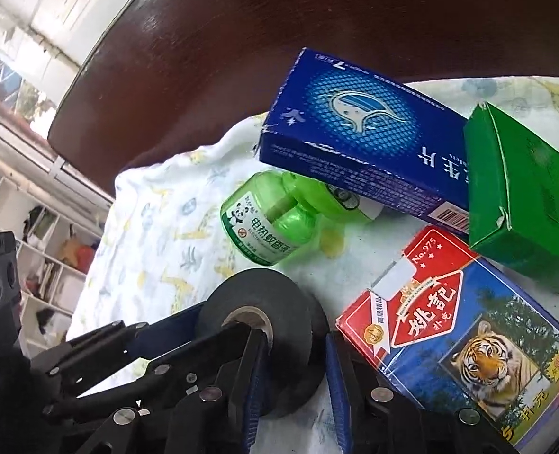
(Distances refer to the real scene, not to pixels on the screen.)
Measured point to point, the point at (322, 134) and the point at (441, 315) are 7.3 cm apart.
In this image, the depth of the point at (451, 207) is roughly 8.5 cm.
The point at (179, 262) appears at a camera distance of 22.5 cm.
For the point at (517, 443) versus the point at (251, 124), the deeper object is the point at (251, 124).
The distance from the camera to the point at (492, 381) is 6.5 cm.
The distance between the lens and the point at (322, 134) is 8.5 cm.
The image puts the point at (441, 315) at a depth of 8.7 cm.
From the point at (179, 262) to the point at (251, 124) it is 12.2 cm.
